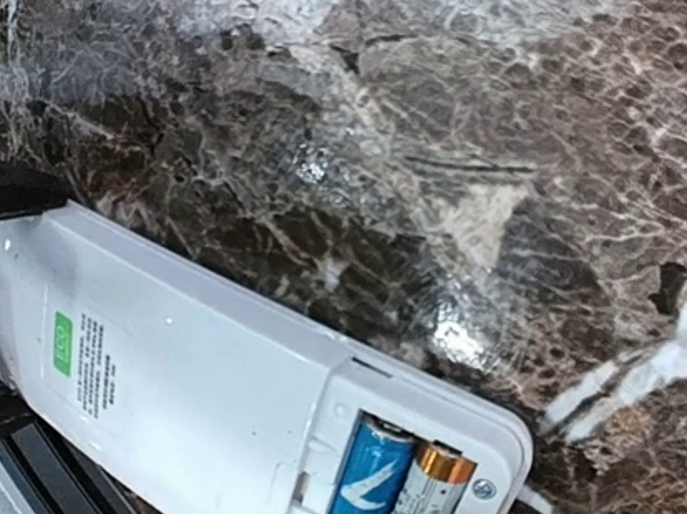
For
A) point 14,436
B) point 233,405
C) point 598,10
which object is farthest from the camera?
point 14,436

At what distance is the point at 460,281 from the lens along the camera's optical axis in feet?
0.31

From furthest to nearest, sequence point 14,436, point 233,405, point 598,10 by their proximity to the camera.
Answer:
point 14,436, point 233,405, point 598,10

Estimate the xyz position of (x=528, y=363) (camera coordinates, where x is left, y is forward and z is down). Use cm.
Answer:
(-3.1, 9.2, 1.8)

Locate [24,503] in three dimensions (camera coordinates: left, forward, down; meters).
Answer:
(0.121, 0.176, 0.089)

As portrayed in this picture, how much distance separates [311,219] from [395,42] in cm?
3.6

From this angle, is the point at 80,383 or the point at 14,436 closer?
the point at 80,383

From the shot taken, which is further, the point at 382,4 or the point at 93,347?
the point at 93,347

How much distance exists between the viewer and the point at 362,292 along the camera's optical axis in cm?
10.4

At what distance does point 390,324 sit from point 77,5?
0.377 ft

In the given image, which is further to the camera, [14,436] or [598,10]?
[14,436]

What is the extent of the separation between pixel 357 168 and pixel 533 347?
44 millimetres

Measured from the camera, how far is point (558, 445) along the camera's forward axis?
0.09 m

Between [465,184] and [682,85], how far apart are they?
4.0cm

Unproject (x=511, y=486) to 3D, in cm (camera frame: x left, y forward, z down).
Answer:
(-2.7, 8.3, 3.7)

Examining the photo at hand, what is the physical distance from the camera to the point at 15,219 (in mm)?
123

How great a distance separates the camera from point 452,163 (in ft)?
0.30

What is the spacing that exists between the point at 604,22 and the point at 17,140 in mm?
153

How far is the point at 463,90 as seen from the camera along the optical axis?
0.297ft

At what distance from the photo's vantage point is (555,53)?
0.272 ft

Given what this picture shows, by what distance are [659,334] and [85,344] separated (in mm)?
114

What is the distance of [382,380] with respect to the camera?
92 mm

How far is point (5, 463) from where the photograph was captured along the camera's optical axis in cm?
17.8
